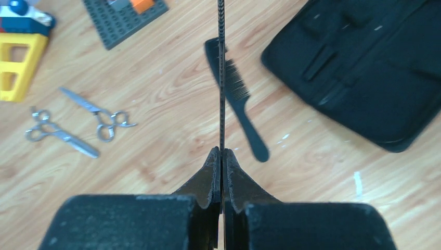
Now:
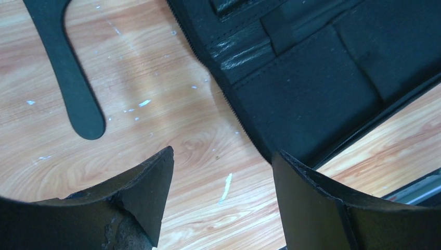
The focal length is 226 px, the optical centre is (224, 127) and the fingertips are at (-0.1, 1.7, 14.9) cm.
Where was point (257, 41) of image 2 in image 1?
[335, 85]
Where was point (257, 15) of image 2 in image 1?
[330, 74]
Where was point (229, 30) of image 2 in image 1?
[317, 86]
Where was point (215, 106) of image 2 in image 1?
[325, 128]
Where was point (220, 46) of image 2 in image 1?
[317, 95]
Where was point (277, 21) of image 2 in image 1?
[343, 71]
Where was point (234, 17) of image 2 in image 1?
[317, 79]
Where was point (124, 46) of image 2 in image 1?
[270, 111]
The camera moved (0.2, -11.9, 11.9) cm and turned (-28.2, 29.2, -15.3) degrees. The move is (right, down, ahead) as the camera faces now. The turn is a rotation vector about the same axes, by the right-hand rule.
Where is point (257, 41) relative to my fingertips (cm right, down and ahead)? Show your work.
In image 1: (335, 85)
Lens distortion: small
Without the rotation = (335, 85) rotated by (28.2, -29.2, 15.3) degrees = (243, -18)
Disparity in y = -18 − 41 = -59 px
Pixels from centre = -18 − 127 = -145 px
Depth = (focal length × move down − pixels from centre × move ahead) / disparity = (226 × (-11.9) − (-145) × 11.9) / (-59) = (-2689.4 − (-1725.5)) / (-59) = -963.9 / (-59) = 16.3 cm
Right of the camera = (x − centre x) × depth / focal length = (257 − 224) × 16.3 / 226 = 2.4 cm
Down from the camera = (y − centre y) × depth / focal length = (41 − 127) × 16.3 / 226 = -6.2 cm
From the fingertips = (right, down, depth) − fingertips = (2.4, -6.2, 16.3) − (-0.1, 1.7, 14.9) = (2.5, -7.9, 1.4) cm
If I closed now, would that point be between the fingertips? no
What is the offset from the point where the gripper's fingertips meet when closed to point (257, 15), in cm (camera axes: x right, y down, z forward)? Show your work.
In image 1: (330, 74)
Lens distortion: small
Without the rotation = (330, 74) rotated by (28.2, -29.2, 15.3) degrees = (244, -34)
Disparity in y = -34 − 15 = -49 px
Pixels from centre = -34 − 127 = -161 px
Depth = (focal length × move down − pixels from centre × move ahead) / disparity = (226 × (-11.9) − (-161) × 11.9) / (-49) = (-2689.4 − (-1915.9)) / (-49) = -773.5 / (-49) = 15.8 cm
Right of the camera = (x − centre x) × depth / focal length = (257 − 224) × 15.8 / 226 = 2.3 cm
Down from the camera = (y − centre y) × depth / focal length = (15 − 127) × 15.8 / 226 = -7.8 cm
From the fingertips = (right, down, depth) − fingertips = (2.3, -7.8, 15.8) − (-0.1, 1.7, 14.9) = (2.4, -9.5, 0.9) cm
If I closed now, would that point be between the fingertips? no
